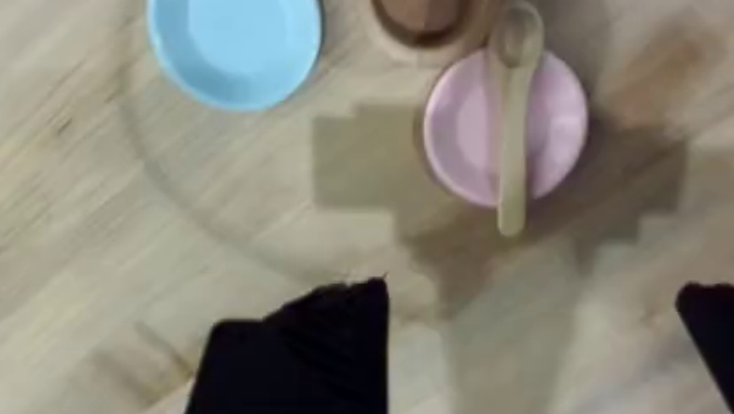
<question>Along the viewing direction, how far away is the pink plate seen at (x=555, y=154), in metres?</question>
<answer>approximately 0.318 metres</answer>
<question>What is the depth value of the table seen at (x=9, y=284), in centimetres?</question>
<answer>approximately 35.8 centimetres</answer>
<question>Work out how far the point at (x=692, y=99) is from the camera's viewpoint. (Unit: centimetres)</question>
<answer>approximately 31.6 centimetres</answer>
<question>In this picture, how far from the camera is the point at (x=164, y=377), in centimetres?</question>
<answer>approximately 37.1 centimetres</answer>
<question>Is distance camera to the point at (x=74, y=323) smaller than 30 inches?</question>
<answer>yes</answer>
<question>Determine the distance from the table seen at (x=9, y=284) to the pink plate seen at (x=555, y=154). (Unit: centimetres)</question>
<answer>approximately 30.1 centimetres</answer>
